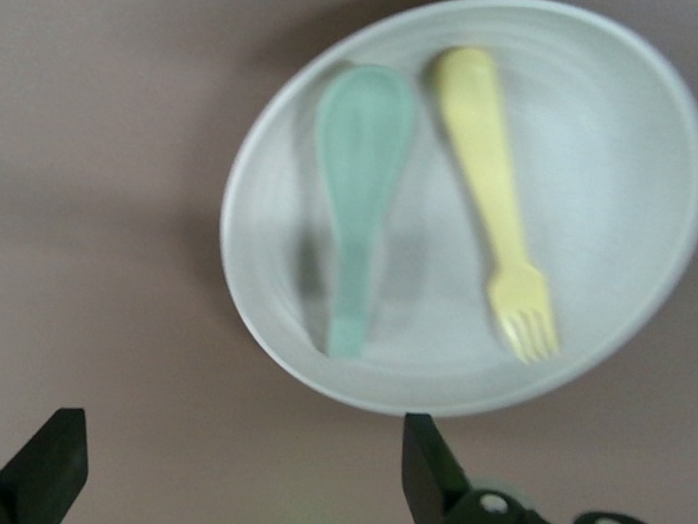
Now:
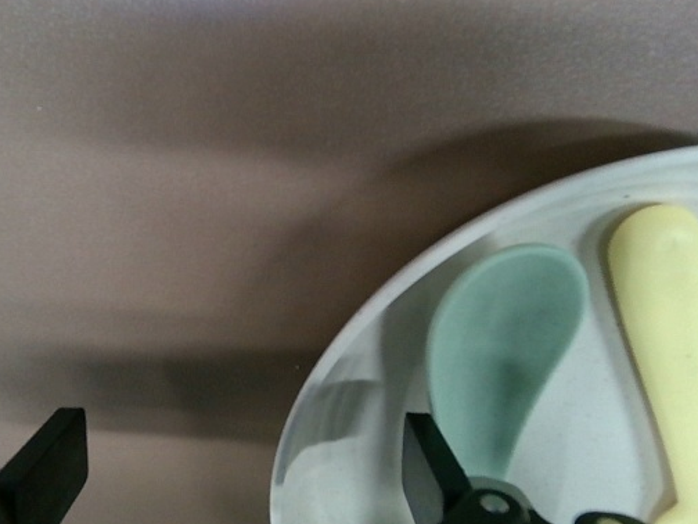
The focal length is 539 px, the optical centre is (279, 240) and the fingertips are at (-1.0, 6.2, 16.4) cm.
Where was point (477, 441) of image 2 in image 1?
[357, 211]
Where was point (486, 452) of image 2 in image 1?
[364, 219]
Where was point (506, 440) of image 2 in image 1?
[375, 211]
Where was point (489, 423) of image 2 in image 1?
[364, 198]
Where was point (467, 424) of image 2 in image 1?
[349, 199]
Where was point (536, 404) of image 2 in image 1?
[395, 188]
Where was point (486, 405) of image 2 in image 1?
[360, 185]
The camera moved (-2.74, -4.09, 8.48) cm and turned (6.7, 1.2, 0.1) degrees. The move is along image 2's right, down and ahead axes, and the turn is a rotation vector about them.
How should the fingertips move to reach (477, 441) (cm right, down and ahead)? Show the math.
Match in image 1: (357, 211)
Lens distortion: small
Corrected for the turn = (357, 211) rotated by (-6.7, -1.2, -0.1) degrees = (346, 274)
Disparity in y = 274 - 441 = -167 px
Pixels from centre = 274 - 240 = 34 px
Depth = (focal length × move down - pixels from centre × move ahead) / disparity = (539 × (-4.09) - 34 × 8.48) / (-167) = (-2204.51 - 288.32) / (-167) = -2492.83 / (-167) = 14.9 cm
Right of the camera = (x - centre x) × depth / focal length = (477 - 279) × 14.9 / 539 = 5.5 cm
Down from the camera = (y - centre y) × depth / focal length = (441 - 240) × 14.9 / 539 = 5.6 cm
Offset = (right, down, depth) - fingertips = (5.5, 5.6, 14.9) - (-1.0, 6.2, 16.4) = (6.5, -0.6, -1.5) cm
Between the fingers? no
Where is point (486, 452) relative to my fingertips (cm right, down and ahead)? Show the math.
Match in image 1: (364, 219)
Lens distortion: small
Corrected for the turn = (364, 219) rotated by (-6.7, -1.2, -0.1) degrees = (353, 282)
Disparity in y = 282 - 452 = -170 px
Pixels from centre = 282 - 240 = 42 px
Depth = (focal length × move down - pixels from centre × move ahead) / disparity = (539 × (-4.09) - 42 × 8.48) / (-170) = (-2204.51 - 356.16) / (-170) = -2560.67 / (-170) = 15.1 cm
Right of the camera = (x - centre x) × depth / focal length = (486 - 279) × 15.1 / 539 = 5.8 cm
Down from the camera = (y - centre y) × depth / focal length = (452 - 240) × 15.1 / 539 = 5.9 cm
Offset = (right, down, depth) - fingertips = (5.8, 5.9, 15.1) - (-1.0, 6.2, 16.4) = (6.8, -0.3, -1.3) cm
Between the fingers? no
